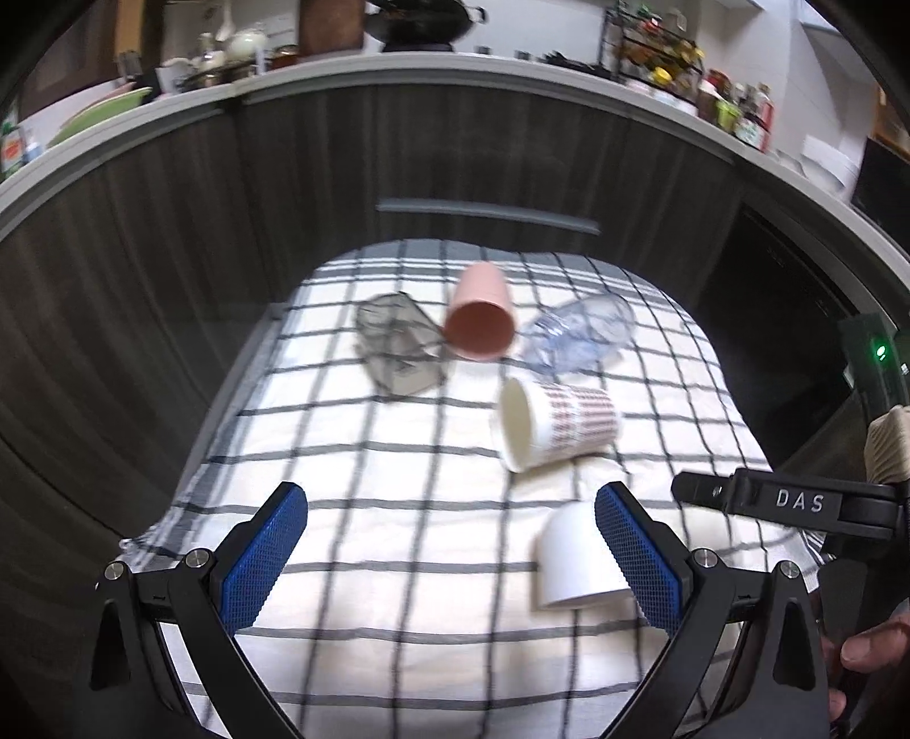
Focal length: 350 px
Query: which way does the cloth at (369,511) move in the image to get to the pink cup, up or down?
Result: up
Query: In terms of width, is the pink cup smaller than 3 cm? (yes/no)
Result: no
